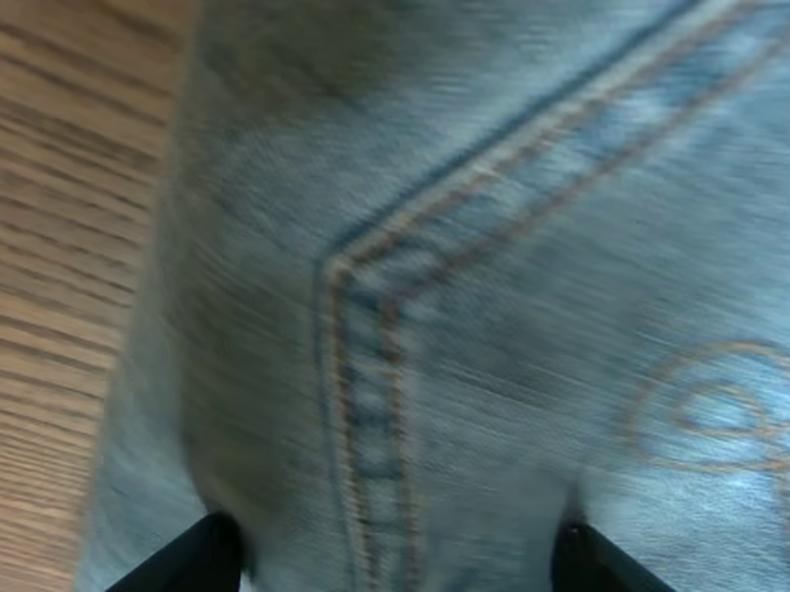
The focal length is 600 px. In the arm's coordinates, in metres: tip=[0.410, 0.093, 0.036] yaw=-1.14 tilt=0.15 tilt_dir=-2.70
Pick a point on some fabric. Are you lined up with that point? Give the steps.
Fabric: pixel (570, 250)
Going straight down, the gripper lands at: (396, 431)
Gap right in the image: about 0.030 m
Gap up in the image: about 0.035 m
Image right, in the arm's axes = (cos(yaw), sin(yaw)) = (cos(-1.14), sin(-1.14)) = (0.418, -0.909)
Image up, in the arm's axes = (-sin(yaw), cos(yaw)) = (0.909, 0.418)
Move = gap right * image right + gap up * image up = 0.030 * (0.418, -0.909) + 0.035 * (0.909, 0.418) = (0.044, -0.013) m
New position = tip + move = (0.410, 0.093) + (0.044, -0.013) = (0.454, 0.080) m
Length of the move = sqrt(0.044^2 + (-0.013)^2) = 0.046 m
Lined up (within 0.02 m)? 0.046 >= 0.02, so no
